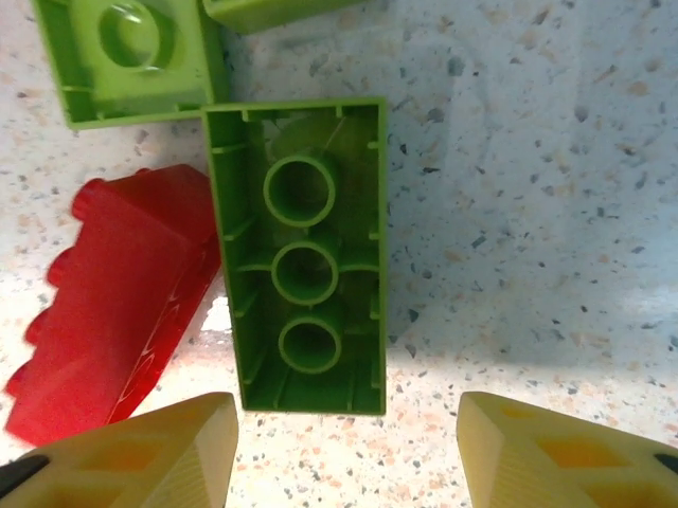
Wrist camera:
<question>To make the green brick at (298,251) bump the long red plastic brick at (132,279) by a sideways shove, should the shove go leftward or rightward, as the camera sees it?</question>
<answer>leftward</answer>
<question>Which way, left or right, would the long red plastic brick at (132,279) travel in the picture if someone kicked it straight at the green brick at (298,251)?</question>
<answer>right</answer>
